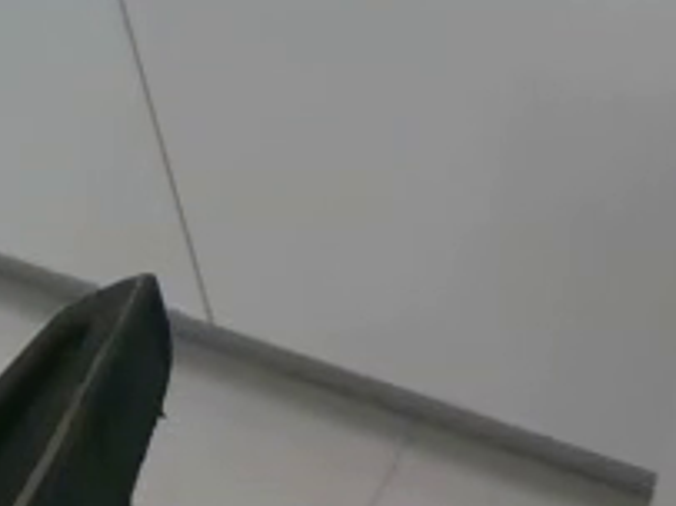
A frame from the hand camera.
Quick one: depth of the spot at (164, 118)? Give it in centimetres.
72.9 centimetres
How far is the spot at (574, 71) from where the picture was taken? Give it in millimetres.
557 millimetres
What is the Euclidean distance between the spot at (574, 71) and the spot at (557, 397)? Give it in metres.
0.254 metres
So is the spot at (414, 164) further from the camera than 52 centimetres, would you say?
Yes
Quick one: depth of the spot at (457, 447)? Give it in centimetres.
87.7 centimetres
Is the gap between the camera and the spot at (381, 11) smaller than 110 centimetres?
Yes
